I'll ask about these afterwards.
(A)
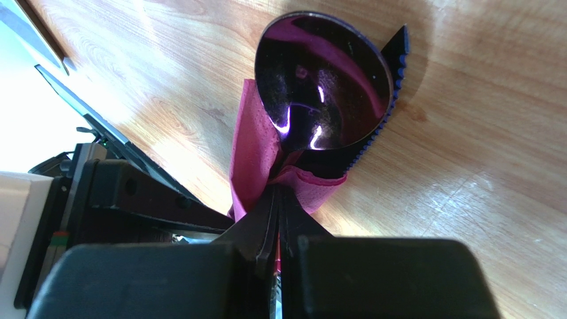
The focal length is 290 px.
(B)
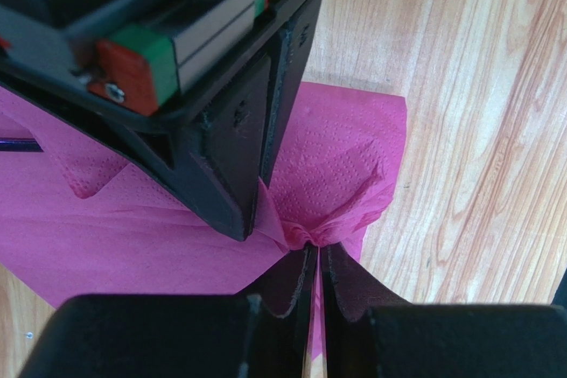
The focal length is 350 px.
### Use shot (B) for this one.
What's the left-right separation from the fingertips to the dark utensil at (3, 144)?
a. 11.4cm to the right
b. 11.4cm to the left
b

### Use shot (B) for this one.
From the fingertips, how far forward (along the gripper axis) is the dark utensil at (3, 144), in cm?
1.1cm.

